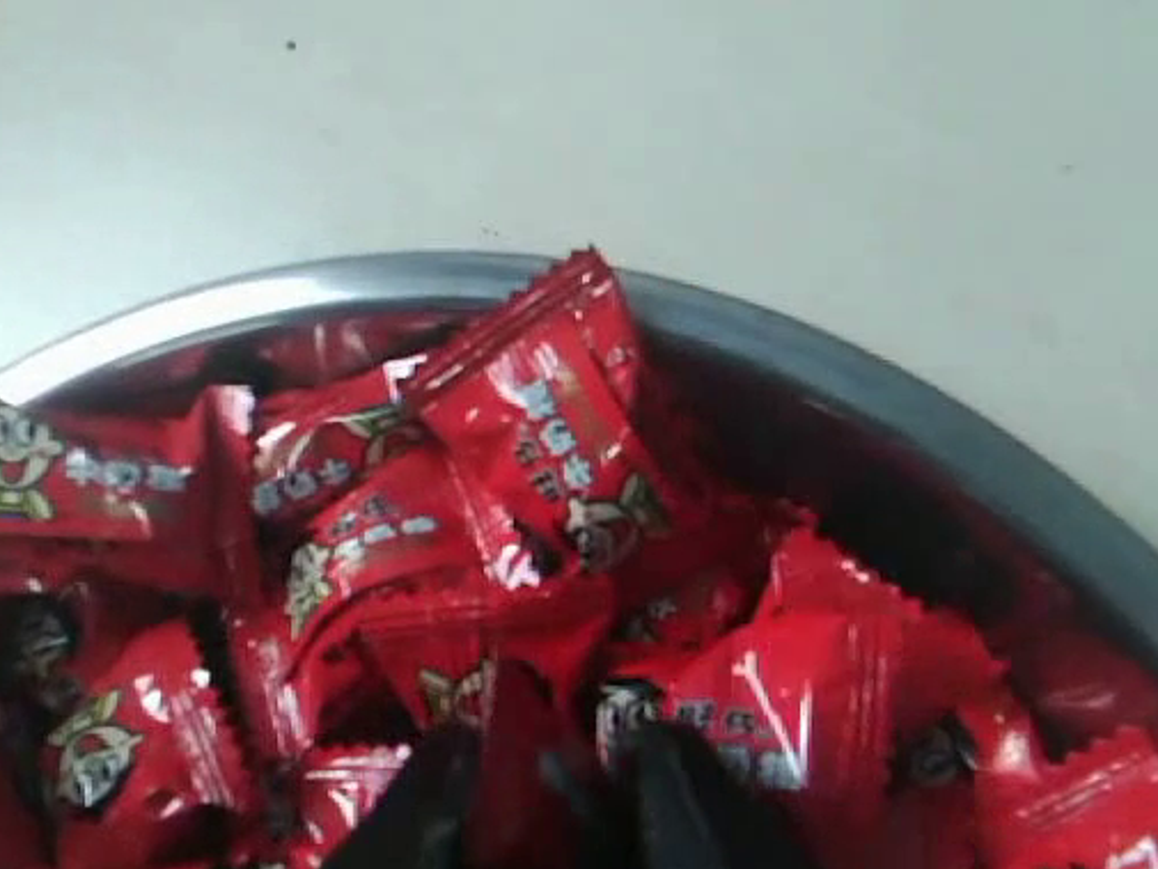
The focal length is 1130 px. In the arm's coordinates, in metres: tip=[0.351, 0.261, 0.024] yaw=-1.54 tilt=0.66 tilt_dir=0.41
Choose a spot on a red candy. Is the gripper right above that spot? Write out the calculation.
Red candy: at (528, 783)
Where the gripper would land: (563, 801)
Offset right in the picture ≈ -0.001 m
Offset up in the picture ≈ 0.002 m
Picture right, in the arm's axes = (cos(yaw), sin(yaw)) = (cos(-1.54), sin(-1.54)) = (0.031, -1.000)
Picture up, in the arm's axes = (-sin(yaw), cos(yaw)) = (1.000, 0.031)
Move = offset right × picture right + offset up × picture up = -0.001 × (0.031, -1.000) + 0.002 × (1.000, 0.031) = (0.002, 0.001) m
Target = tip + move = (0.351, 0.261) + (0.002, 0.001) = (0.353, 0.262) m
Distance to move = √(0.002² + 0.001²) = 0.002 m
Lined up (within 0.02 m)? 0.002 < 0.02, so yes
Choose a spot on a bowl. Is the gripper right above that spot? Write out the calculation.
Bowl: at (939, 439)
Where the gripper would land: (563, 801)
Offset right in the picture ≈ 0.040 m
Offset up in the picture ≈ 0.039 m
Picture right, in the arm's axes = (cos(yaw), sin(yaw)) = (cos(-1.54), sin(-1.54)) = (0.031, -1.000)
Picture up, in the arm's axes = (-sin(yaw), cos(yaw)) = (1.000, 0.031)
Move = offset right × picture right + offset up × picture up = 0.040 × (0.031, -1.000) + 0.039 × (1.000, 0.031) = (0.040, -0.039) m
Target = tip + move = (0.351, 0.261) + (0.040, -0.039) = (0.391, 0.222) m
Distance to move = √(0.040² + (-0.039)²) = 0.056 m
Lined up (within 0.02 m)? 0.056 ≥ 0.02, so no
